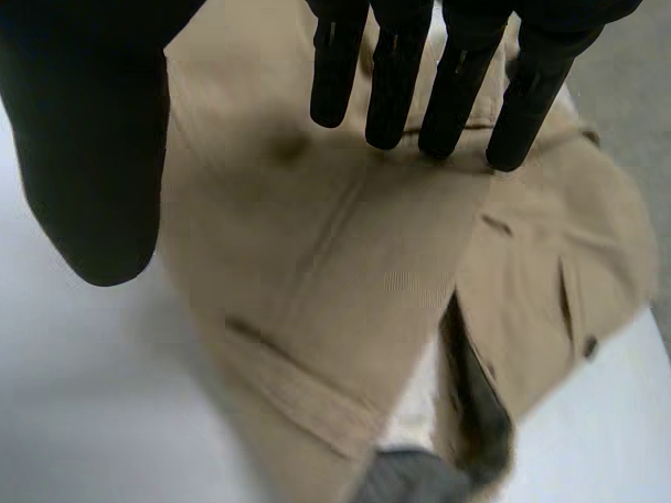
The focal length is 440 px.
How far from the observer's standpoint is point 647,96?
68.4cm

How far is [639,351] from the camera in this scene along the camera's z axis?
50.0 cm

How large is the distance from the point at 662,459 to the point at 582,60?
68.0 cm

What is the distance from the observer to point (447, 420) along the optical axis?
0.757 feet

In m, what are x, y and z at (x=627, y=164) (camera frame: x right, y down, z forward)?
(0.453, -0.135, 0.678)

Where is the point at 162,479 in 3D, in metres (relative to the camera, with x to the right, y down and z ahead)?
(-0.057, 0.076, 0.142)

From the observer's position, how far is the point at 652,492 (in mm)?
364

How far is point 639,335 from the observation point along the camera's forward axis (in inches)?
20.56

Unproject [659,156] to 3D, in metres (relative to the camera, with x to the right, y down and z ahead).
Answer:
(0.478, -0.141, 0.646)

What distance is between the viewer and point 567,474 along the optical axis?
0.289 m

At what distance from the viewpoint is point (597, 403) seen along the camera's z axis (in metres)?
0.361

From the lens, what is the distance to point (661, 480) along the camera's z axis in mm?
388

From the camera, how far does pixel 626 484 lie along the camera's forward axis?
0.336m
